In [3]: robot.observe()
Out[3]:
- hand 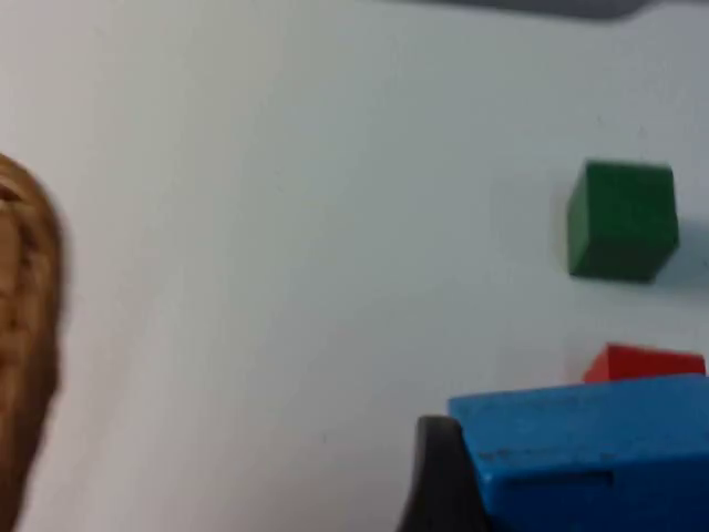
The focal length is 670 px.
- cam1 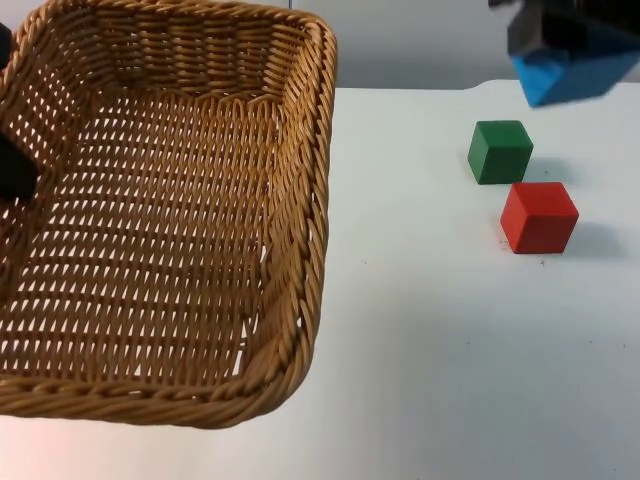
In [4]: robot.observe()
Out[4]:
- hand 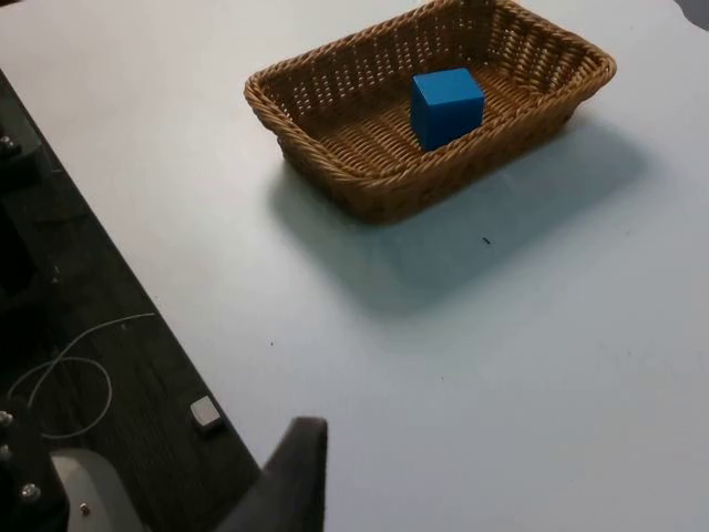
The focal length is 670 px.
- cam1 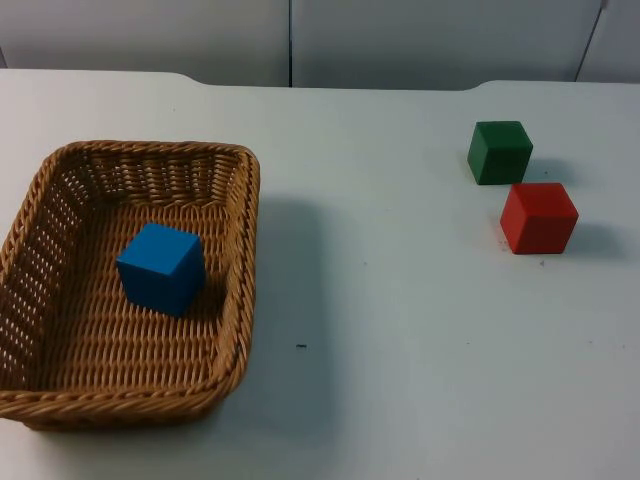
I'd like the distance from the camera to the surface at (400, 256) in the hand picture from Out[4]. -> It's about 0.535 m away.
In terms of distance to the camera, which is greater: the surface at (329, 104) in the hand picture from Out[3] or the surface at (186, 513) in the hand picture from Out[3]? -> Probably the surface at (329, 104) in the hand picture from Out[3].
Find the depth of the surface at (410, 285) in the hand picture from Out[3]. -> 0.417 m from the camera.
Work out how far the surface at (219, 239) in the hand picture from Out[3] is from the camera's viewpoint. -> The surface at (219, 239) in the hand picture from Out[3] sits about 0.432 m away.
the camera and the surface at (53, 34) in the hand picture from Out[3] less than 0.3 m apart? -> No.
